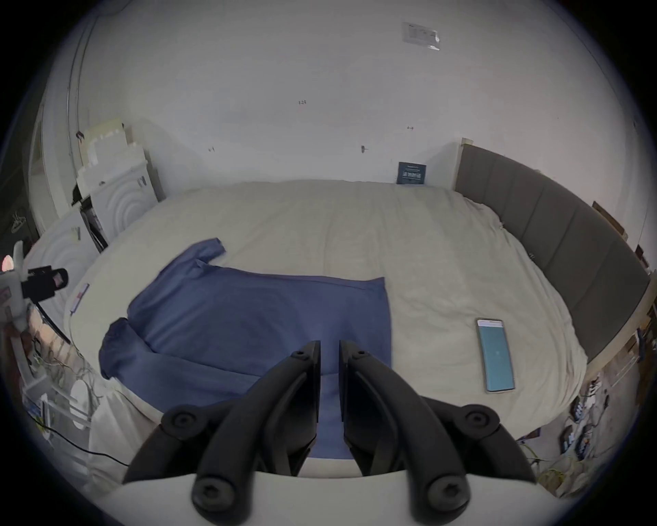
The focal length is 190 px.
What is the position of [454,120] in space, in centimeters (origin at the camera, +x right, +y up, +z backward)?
(74.6, 84.6, -78.3)

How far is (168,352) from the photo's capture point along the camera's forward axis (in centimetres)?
27.4

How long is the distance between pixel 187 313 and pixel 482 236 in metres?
0.885

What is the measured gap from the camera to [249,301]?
1.269 ft

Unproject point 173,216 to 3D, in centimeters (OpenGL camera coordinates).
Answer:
(-78.5, 23.7, -76.5)

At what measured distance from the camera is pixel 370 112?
848 mm

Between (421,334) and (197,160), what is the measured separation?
61.98 inches

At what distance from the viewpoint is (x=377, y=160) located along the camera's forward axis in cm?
102.6

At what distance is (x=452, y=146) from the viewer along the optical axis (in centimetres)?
88.6

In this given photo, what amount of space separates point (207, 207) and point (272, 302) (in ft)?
2.374

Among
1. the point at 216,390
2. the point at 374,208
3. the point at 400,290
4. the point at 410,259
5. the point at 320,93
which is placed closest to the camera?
the point at 216,390

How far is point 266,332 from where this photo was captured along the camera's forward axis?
33.5 centimetres

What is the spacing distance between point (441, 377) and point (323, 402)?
198mm

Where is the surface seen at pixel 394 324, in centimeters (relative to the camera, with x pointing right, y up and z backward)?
(12.4, -11.5, -34.0)

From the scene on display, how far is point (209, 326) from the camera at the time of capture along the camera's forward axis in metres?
0.335

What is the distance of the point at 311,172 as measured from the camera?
43.27 inches

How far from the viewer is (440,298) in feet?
1.238

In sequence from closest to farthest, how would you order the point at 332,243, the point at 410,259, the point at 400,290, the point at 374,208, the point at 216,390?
the point at 216,390 → the point at 400,290 → the point at 410,259 → the point at 332,243 → the point at 374,208

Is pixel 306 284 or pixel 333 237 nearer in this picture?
pixel 306 284

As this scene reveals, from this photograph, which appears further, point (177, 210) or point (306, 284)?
point (177, 210)

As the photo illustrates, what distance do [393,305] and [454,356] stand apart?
15.9cm

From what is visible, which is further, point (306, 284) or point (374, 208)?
point (374, 208)

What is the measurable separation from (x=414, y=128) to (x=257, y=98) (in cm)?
92.9
